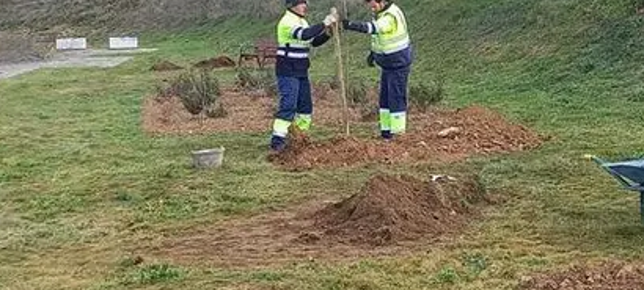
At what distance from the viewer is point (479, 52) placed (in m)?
22.8

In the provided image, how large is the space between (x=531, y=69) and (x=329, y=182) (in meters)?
10.6

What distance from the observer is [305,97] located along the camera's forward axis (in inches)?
475

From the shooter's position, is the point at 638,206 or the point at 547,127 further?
the point at 547,127

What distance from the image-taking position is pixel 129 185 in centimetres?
1004

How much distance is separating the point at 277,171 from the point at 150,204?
157 cm

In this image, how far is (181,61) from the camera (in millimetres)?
29101

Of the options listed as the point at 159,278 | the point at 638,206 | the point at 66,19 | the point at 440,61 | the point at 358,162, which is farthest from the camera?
the point at 66,19

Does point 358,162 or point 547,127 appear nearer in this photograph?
point 358,162

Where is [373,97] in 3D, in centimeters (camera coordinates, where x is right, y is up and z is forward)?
(72, 66, 1548)

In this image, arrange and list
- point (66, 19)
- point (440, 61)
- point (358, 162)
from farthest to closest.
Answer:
point (66, 19)
point (440, 61)
point (358, 162)

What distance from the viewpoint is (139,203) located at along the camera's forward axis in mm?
9238

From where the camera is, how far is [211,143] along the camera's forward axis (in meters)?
12.5

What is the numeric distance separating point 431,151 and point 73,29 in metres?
41.4

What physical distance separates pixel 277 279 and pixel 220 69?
1899cm

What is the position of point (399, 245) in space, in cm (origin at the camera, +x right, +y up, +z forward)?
(50, -64, 705)

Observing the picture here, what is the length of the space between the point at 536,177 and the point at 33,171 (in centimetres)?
505

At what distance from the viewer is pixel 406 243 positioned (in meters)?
7.09

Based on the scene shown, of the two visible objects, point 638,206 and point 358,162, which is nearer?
point 638,206

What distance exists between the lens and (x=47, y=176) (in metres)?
10.9

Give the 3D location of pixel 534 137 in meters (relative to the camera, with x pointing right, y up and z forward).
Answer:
(2.28, 0.08, 11.71)

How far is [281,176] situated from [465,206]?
2.45m

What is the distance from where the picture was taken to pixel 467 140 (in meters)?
11.4
